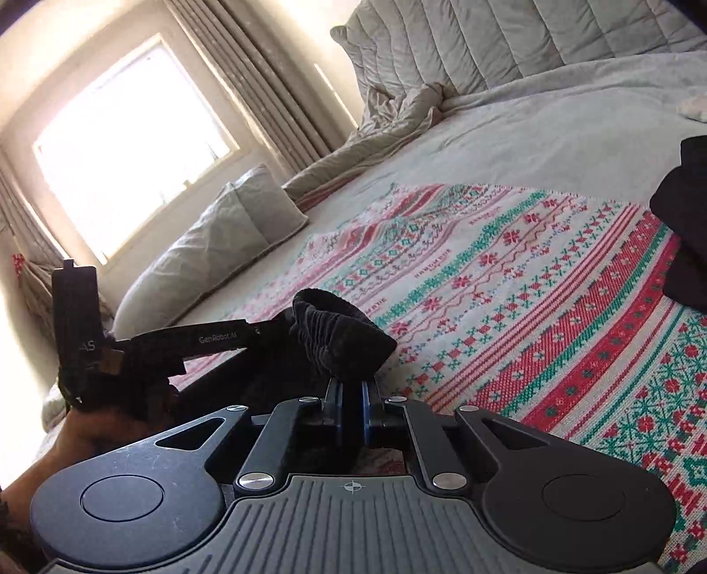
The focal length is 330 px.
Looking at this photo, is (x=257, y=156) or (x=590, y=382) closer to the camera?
(x=590, y=382)

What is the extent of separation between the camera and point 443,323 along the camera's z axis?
188 mm

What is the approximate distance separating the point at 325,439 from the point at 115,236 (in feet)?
8.595

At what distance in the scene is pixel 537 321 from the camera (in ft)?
0.477

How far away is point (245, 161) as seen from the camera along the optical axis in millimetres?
2055

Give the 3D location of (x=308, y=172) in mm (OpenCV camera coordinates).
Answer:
(-134, -372, 871)

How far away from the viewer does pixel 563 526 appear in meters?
0.038

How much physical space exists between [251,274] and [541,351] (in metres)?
0.533

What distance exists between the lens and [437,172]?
17.46 inches

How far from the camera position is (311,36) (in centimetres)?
144.3

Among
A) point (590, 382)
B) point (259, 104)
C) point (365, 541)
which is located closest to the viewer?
point (365, 541)

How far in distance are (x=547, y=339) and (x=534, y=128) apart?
16.18 inches

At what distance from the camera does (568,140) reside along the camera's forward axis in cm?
29.2

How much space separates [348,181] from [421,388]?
754 mm

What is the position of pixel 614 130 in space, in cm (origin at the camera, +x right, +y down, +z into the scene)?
(29.5, -20.0, 24.8)

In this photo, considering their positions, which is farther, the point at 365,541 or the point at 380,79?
the point at 380,79

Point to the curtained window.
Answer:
(133, 141)

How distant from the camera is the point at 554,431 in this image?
0.325 ft
